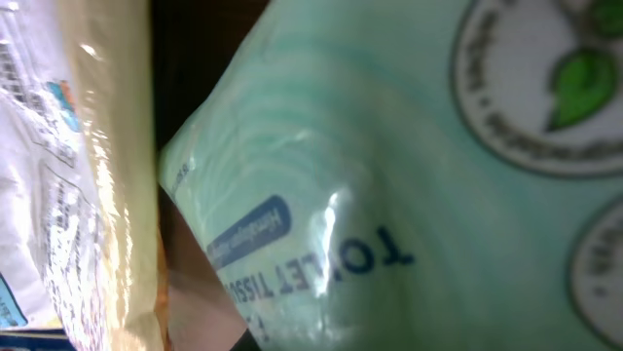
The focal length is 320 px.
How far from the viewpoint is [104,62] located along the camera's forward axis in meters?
0.083

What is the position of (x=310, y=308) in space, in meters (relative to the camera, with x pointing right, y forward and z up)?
(0.000, 0.060, -0.026)

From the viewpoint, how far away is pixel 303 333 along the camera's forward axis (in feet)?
0.201

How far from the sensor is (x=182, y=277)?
0.483 ft

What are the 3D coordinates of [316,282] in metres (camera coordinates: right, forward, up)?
(0.002, 0.058, -0.020)

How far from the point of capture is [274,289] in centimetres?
6.6

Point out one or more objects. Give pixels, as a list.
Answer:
- tissue pack (390, 195)

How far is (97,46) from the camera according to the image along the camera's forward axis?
0.267 feet

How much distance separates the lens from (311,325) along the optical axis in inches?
2.36

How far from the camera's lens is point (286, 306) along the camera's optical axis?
6.4cm

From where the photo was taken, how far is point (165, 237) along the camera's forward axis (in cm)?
13.7
